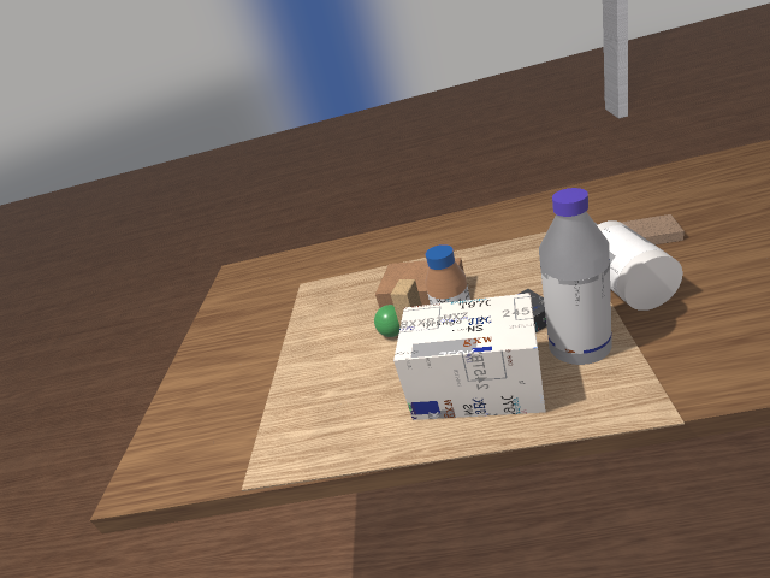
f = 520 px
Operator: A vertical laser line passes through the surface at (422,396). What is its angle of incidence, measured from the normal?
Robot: 90 deg.
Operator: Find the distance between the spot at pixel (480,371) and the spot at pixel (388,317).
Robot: 0.175 meters.
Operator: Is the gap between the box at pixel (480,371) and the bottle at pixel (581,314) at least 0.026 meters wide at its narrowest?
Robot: No.
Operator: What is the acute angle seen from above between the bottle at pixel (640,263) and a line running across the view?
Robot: 79 deg.
